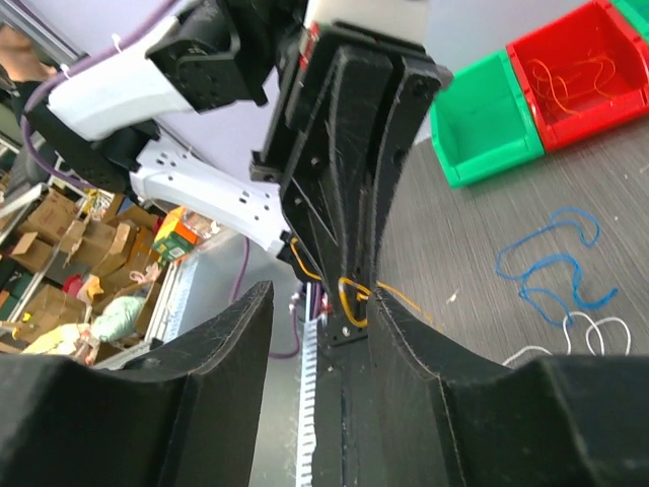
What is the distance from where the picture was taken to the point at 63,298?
8.775 feet

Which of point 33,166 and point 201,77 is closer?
point 201,77

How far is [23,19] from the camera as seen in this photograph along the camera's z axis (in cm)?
58.1

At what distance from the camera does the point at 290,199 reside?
22.3 cm

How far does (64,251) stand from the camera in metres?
2.66

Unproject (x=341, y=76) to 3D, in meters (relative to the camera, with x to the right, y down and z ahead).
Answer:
(0.006, -0.068, 0.162)

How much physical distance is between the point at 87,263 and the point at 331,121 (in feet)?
10.14

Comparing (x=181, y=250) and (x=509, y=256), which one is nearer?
(x=509, y=256)

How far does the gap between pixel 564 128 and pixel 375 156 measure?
38.8cm

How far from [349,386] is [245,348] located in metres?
0.42

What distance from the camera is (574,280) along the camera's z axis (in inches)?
15.77

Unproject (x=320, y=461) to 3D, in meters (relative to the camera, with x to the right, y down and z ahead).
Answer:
(-0.006, 0.253, 0.457)

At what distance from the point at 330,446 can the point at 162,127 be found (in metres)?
0.64

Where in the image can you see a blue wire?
(555, 261)

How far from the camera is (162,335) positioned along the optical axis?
84.4 centimetres

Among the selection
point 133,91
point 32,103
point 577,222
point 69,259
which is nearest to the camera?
point 133,91

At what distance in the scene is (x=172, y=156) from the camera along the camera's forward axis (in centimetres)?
46.6

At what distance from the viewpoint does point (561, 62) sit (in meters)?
0.55
